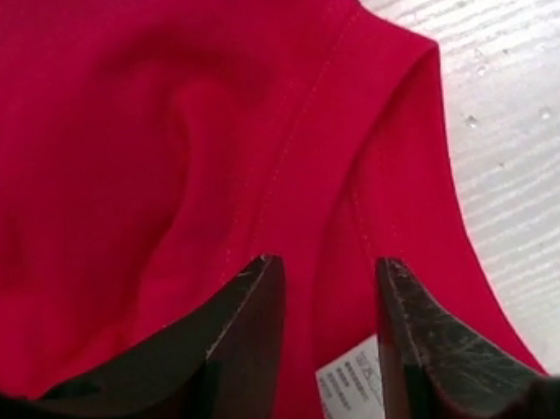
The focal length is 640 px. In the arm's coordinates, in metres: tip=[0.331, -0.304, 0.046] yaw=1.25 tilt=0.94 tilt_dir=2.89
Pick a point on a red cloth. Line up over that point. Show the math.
Red cloth: pixel (89, 107)
Spot straight below the gripper: (337, 262)
Error right in the image ≈ -0.055 m
Error up in the image ≈ 0.039 m
Image right, in the arm's axes = (cos(yaw), sin(yaw)) = (cos(1.25), sin(1.25)) = (0.315, 0.949)
Image up, in the arm's axes = (-sin(yaw), cos(yaw)) = (-0.949, 0.315)
Move = error right * image right + error up * image up = -0.055 * (0.315, 0.949) + 0.039 * (-0.949, 0.315) = (-0.054, -0.040) m
New position = tip + move = (0.331, -0.304) + (-0.054, -0.040) = (0.277, -0.344) m
Distance to move = sqrt((-0.054)^2 + (-0.040)^2) = 0.067 m
Lined up before moving (within 0.02 m)? 0.067 >= 0.02, so no
